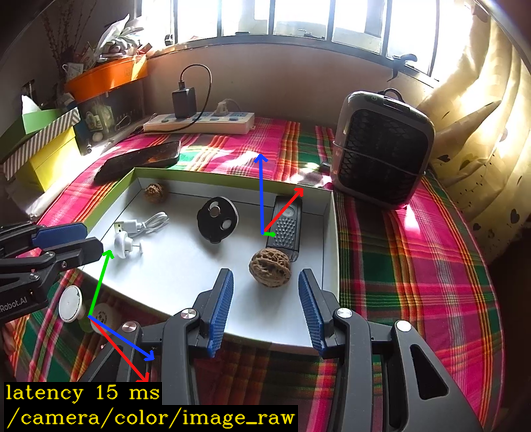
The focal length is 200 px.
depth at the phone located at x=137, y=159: 11.1 inches.
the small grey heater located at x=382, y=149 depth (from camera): 7.3 inches.
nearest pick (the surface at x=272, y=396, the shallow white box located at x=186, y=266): The surface at x=272, y=396.
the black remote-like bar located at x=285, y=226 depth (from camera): 7.0 inches.
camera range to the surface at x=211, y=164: 11.2 inches.
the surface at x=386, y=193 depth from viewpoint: 8.3 inches.
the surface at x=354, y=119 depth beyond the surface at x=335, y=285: 2.2 inches.
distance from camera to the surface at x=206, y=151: 12.4 inches.
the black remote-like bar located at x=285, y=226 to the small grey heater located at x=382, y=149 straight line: 5.4 inches.
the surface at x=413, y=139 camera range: 6.3 inches.
